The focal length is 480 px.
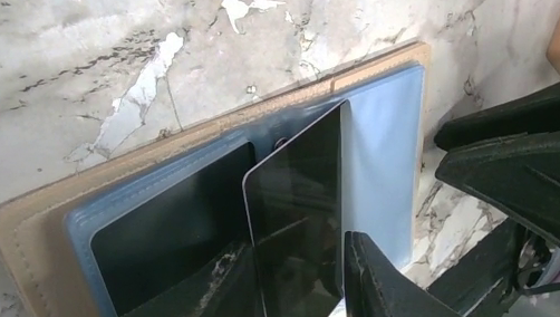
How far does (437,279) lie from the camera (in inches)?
11.50

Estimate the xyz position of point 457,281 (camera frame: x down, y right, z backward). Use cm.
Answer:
(8.4, 12.1, -31.5)

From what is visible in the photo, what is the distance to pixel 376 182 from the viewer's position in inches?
7.44

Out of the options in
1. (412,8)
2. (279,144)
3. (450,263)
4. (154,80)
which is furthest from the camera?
(450,263)

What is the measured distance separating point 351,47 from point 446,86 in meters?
0.075

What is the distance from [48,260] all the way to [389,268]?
7.9 cm

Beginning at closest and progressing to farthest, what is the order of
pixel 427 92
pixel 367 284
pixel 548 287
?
pixel 367 284 < pixel 427 92 < pixel 548 287

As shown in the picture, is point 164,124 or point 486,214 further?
point 486,214

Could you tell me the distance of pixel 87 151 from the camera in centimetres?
11.6

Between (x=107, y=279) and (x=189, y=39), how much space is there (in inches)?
2.43

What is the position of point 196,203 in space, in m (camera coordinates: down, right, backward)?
(0.012, -0.022, -0.133)

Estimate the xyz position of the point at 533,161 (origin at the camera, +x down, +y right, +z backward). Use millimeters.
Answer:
(1, 104, -189)

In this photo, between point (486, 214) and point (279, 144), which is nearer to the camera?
point (279, 144)

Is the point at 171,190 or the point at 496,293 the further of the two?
the point at 496,293

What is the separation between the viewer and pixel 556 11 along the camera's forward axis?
28.0 cm

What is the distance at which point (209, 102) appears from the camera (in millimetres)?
134

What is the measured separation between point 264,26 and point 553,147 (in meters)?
0.123

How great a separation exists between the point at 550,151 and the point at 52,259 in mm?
174

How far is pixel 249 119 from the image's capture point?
0.144 m

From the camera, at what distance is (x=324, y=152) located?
0.158 metres

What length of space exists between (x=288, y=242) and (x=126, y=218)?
0.181 ft

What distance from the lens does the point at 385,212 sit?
202 mm

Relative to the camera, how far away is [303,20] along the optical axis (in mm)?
147
